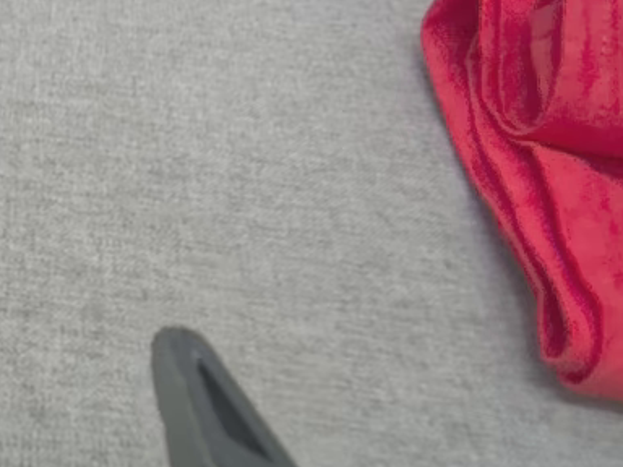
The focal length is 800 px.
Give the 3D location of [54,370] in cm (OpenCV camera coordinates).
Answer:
(-4.3, 2.4, 13.3)

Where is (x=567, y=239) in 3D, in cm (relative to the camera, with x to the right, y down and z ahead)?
(4.8, 0.2, 18.4)

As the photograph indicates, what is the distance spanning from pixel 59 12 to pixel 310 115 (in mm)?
71

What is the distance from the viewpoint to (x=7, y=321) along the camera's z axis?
0.136 m

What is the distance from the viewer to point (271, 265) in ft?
0.551

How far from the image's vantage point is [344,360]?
15.8cm

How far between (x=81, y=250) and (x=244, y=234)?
1.37 inches

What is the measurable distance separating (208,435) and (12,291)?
71mm

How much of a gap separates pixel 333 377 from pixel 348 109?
8.2cm

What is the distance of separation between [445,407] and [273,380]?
1.26 inches

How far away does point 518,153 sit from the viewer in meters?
0.207

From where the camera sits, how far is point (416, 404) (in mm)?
158

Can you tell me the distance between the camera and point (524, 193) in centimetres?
19.7

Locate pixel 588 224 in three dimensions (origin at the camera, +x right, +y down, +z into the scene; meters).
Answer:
(0.053, -0.001, 0.190)

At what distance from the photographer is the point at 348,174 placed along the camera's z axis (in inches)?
7.70

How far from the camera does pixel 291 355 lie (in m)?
0.155

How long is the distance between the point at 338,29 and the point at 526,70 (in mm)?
52

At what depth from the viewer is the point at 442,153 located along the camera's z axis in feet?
0.698
